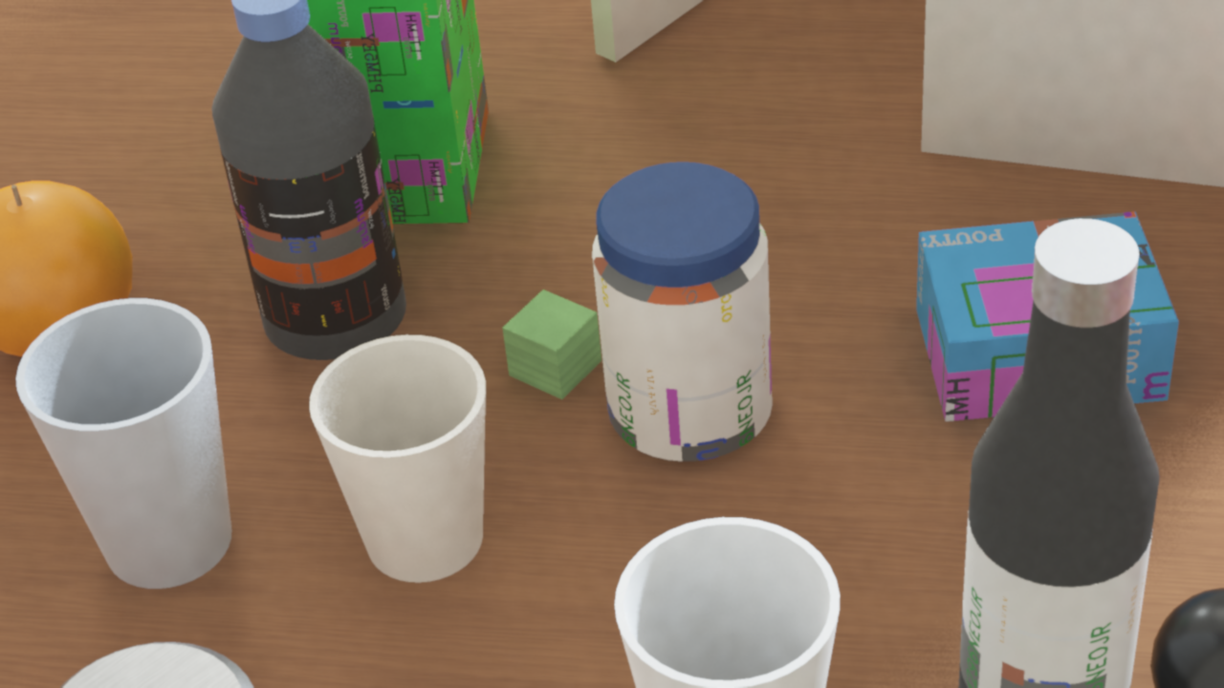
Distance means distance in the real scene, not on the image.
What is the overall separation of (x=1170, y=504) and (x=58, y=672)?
1.473ft

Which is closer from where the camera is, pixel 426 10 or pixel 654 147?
pixel 426 10

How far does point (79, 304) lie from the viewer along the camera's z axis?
0.95m

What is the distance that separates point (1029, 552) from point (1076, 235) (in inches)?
4.28

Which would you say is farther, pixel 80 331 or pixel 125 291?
pixel 125 291

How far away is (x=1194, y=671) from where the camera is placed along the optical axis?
0.75 m

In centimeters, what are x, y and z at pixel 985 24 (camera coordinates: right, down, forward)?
(17.3, -14.8, 99.7)

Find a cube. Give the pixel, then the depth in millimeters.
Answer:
(552,344), 926 millimeters

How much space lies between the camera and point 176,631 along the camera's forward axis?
0.86 meters

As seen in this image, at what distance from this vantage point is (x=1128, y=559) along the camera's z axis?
69.4 cm

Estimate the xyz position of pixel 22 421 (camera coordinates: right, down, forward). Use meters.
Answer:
(-0.262, 0.035, 0.957)

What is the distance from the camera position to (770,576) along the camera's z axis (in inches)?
29.78

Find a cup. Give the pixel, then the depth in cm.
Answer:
[417, 486], 82.3 cm

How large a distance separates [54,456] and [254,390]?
0.478 feet

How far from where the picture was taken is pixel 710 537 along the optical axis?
75.1 cm

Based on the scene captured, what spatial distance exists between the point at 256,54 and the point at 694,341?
0.710ft

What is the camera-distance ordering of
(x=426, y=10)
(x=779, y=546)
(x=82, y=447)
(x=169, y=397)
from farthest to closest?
(x=426, y=10) > (x=169, y=397) > (x=82, y=447) > (x=779, y=546)

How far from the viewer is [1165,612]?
0.83 meters

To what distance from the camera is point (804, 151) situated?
1063mm
